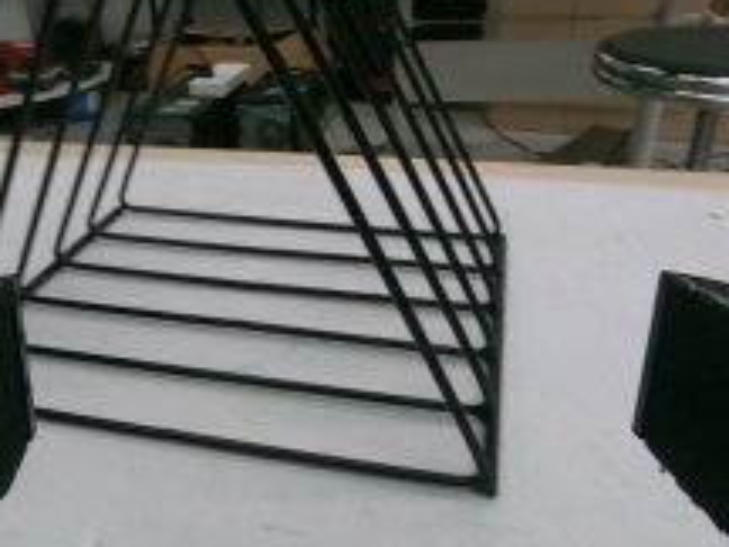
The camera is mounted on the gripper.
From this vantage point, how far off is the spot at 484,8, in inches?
Approximately 97.0 inches.
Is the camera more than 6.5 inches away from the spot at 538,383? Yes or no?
yes
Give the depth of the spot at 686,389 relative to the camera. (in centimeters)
The camera is 10.0 centimeters from the spot at 686,389.
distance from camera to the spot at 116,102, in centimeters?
It's 297.9 centimeters away.
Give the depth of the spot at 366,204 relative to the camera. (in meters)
The depth is 0.381 meters.
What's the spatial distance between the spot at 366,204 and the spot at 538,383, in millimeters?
I'd say 160 millimeters.
